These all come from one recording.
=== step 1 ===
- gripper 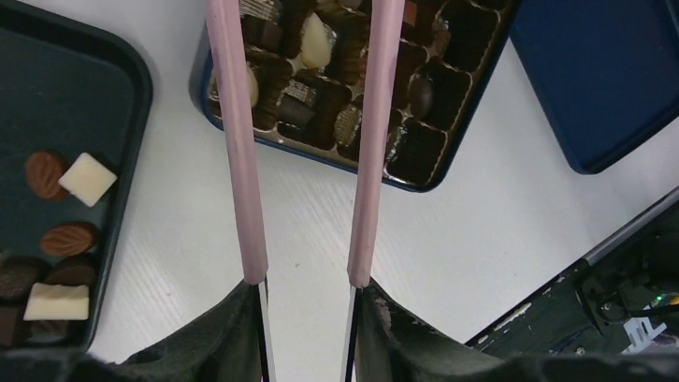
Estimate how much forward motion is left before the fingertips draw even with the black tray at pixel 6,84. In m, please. 0.170 m
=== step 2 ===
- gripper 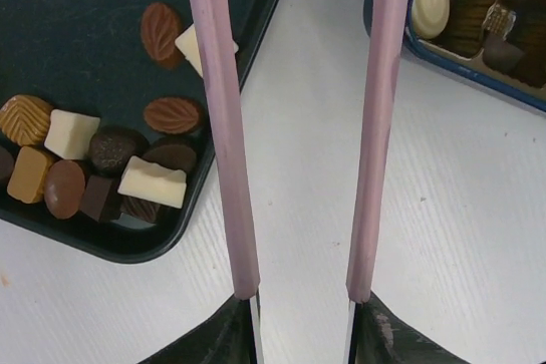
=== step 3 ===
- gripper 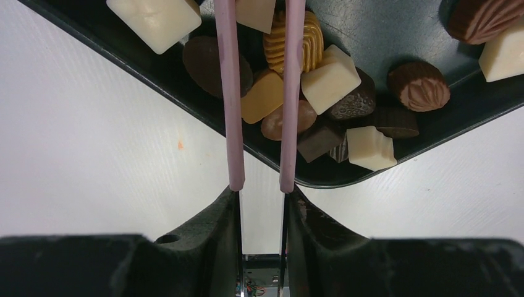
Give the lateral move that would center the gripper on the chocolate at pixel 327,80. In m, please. Right 0.031 m
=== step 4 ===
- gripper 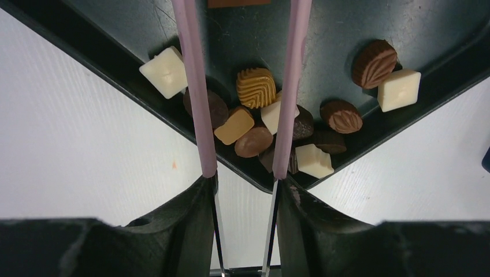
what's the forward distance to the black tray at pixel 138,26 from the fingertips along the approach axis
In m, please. 0.080 m
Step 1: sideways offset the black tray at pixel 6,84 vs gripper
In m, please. Left 0.208 m
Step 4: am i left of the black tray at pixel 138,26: No
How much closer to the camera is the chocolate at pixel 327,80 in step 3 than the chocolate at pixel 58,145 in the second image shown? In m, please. 0.118 m
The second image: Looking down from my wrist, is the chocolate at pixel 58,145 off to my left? Yes
